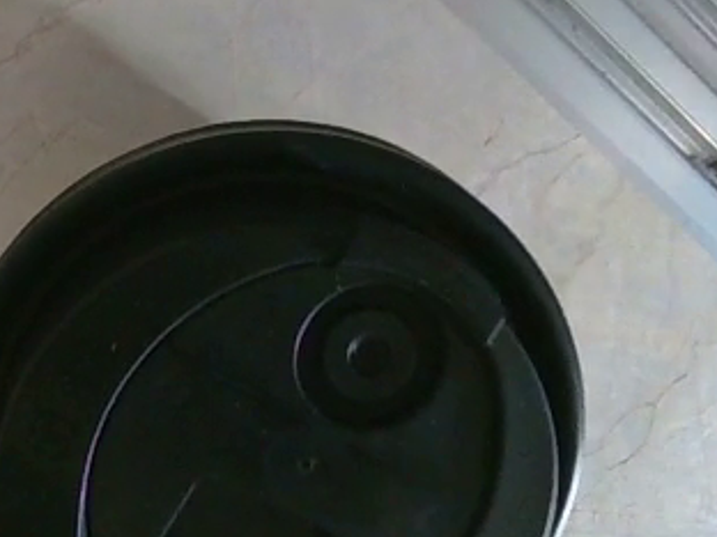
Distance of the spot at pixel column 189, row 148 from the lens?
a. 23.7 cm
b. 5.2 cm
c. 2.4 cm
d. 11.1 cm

d. 11.1 cm

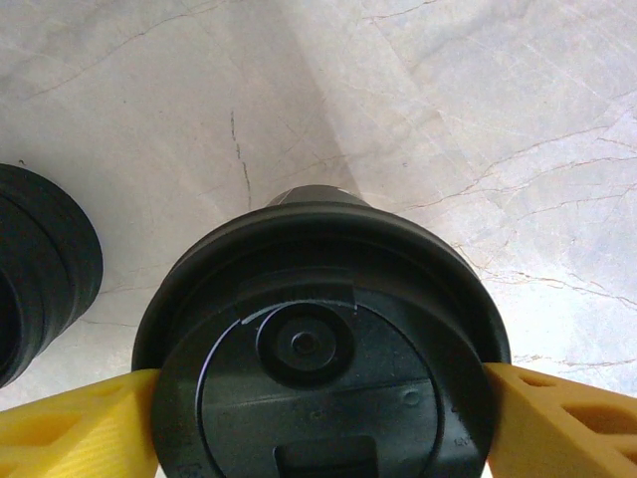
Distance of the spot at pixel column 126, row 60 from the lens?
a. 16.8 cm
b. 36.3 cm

a. 16.8 cm

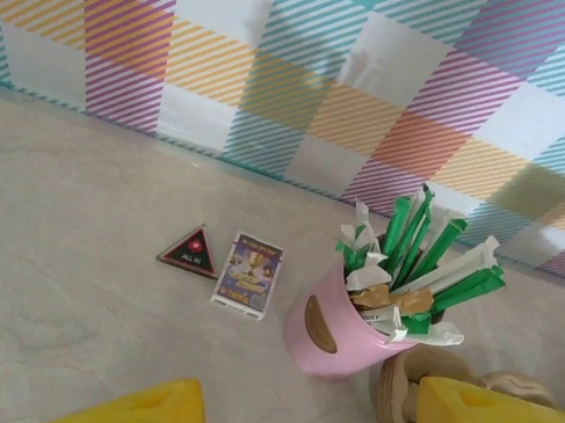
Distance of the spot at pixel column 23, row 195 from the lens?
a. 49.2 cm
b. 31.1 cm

a. 49.2 cm

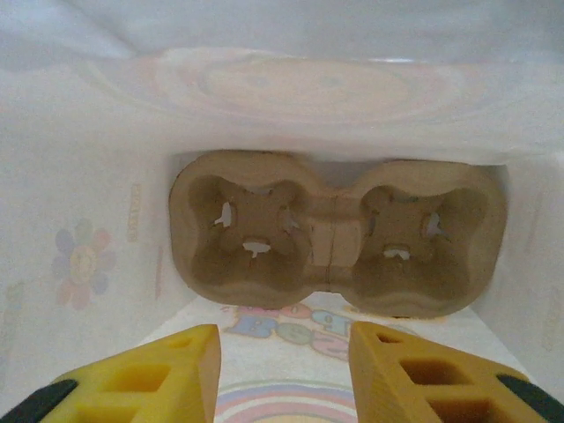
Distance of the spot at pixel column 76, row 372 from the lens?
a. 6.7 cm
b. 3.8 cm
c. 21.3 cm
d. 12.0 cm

a. 6.7 cm

